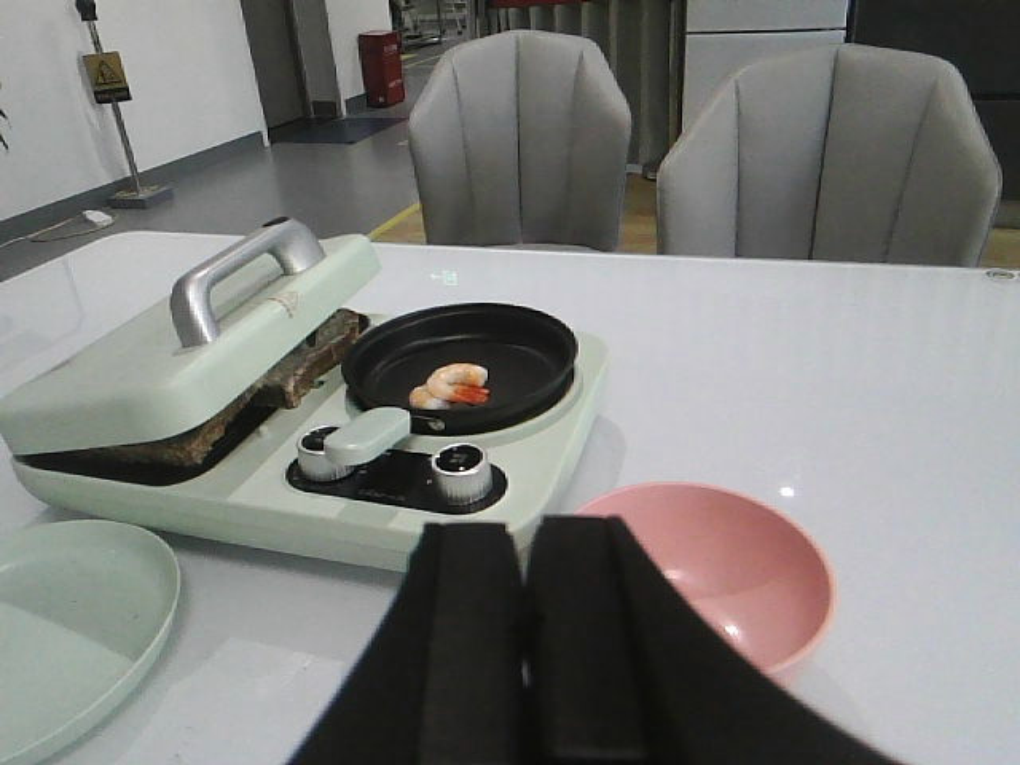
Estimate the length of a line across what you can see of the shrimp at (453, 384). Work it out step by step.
Actual size ≈ 3.8 cm
Opposite edges: (426, 384), (483, 384)
Apparent size = 483 − 426 = 57 px
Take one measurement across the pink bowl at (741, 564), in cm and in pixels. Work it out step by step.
Actual size ≈ 11.1 cm
Opposite edges: (646, 484), (821, 635)
Apparent size = √((821 − 646)² + (635 − 484)²) = 231 px
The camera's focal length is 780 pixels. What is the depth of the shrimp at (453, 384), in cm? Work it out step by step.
Depth = focal length × actual size ÷ apparent size = 780 × 3.8 ÷ 57 = 52.0 cm
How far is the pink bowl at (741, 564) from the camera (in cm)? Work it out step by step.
Depth = focal length × actual size ÷ apparent size = 780 × 11.1 ÷ 231 = 37.5 cm
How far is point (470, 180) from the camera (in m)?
1.805
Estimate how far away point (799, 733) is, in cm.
6.6
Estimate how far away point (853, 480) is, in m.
0.519
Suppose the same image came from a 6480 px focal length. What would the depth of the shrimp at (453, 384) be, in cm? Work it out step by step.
Depth = focal length × actual size ÷ apparent size = 6480 × 3.8 ÷ 57 = 432.0 cm
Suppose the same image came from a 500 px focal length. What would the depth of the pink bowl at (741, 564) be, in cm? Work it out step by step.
Depth = focal length × actual size ÷ apparent size = 500 × 11.1 ÷ 231 = 24.0 cm
